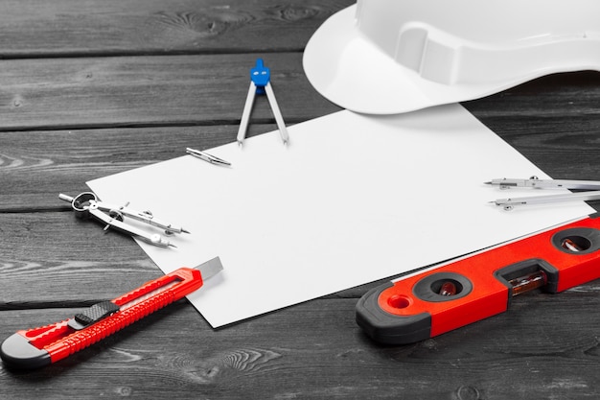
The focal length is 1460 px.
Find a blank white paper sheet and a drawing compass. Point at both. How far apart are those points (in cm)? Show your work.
Blank white paper sheet: at (334, 204), depth: about 106.1 cm
Drawing compass: at (120, 217), depth: about 104.0 cm
Gap in the image plane: about 15.3 cm
Depth gap = 106.1 - 104.0 = 2.1 cm
Straight-line distance = sqrt(gap in the image plane^2 + depth gap^2) = sqrt(15.3^2 + 2.1^2) = 15.4 cm
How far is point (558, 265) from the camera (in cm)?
96.6
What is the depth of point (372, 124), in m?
1.157
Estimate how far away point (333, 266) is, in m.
1.001
